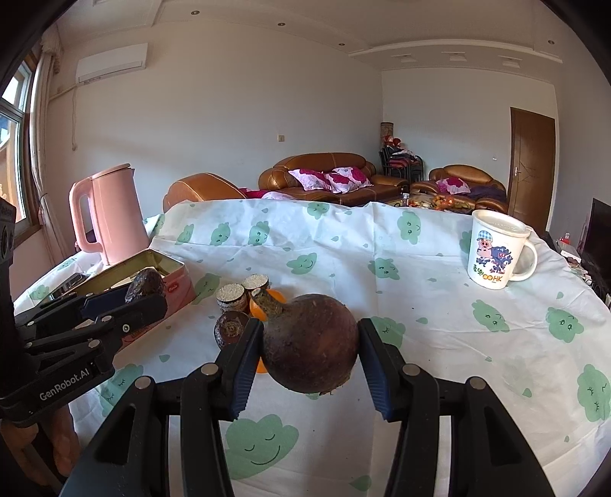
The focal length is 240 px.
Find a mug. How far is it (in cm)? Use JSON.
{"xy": [499, 237], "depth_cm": 23.1}
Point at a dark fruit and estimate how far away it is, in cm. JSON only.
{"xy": [310, 333], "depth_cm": 9.2}
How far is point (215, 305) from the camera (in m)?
0.273
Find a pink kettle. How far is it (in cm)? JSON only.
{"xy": [115, 182], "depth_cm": 35.4}
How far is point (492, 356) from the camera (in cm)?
16.7
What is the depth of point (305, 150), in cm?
306.7
